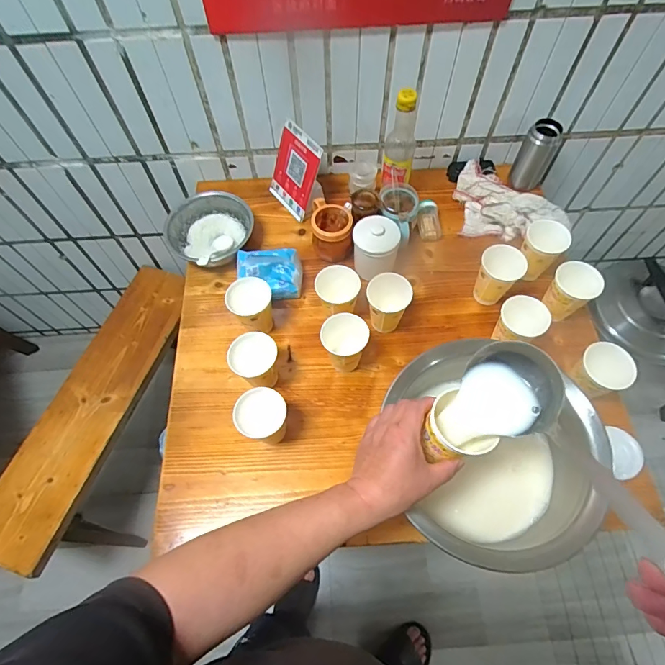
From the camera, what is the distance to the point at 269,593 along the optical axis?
36.3 centimetres

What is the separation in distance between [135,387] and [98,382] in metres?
0.100

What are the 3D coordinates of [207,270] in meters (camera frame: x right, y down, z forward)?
(-0.256, -0.127, 0.849)

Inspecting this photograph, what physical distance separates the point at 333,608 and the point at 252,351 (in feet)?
2.976

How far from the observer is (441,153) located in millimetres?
951

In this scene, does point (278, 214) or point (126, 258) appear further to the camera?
point (126, 258)

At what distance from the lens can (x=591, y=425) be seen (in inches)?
21.46

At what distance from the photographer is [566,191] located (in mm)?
1054

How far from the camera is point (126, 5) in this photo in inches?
26.85

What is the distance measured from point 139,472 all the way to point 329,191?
110.0cm

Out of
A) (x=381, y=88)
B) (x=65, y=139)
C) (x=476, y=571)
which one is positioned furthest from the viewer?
(x=476, y=571)

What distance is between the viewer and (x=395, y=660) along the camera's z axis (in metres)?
1.078

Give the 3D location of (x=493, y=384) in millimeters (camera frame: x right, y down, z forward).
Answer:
(170, 55, 436)

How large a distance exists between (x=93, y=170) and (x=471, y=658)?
1574mm

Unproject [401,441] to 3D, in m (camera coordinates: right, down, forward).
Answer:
(0.074, 0.116, 0.437)

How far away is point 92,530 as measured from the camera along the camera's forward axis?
1019 millimetres

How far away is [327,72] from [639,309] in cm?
97.9

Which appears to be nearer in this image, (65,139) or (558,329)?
(558,329)

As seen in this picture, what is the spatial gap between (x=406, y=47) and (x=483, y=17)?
13.4cm

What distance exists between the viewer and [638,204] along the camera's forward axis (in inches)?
44.69

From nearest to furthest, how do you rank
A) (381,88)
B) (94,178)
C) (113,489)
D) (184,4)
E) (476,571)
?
(184,4)
(381,88)
(94,178)
(476,571)
(113,489)

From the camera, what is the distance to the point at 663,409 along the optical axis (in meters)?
1.361

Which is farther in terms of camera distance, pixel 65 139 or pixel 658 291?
pixel 658 291
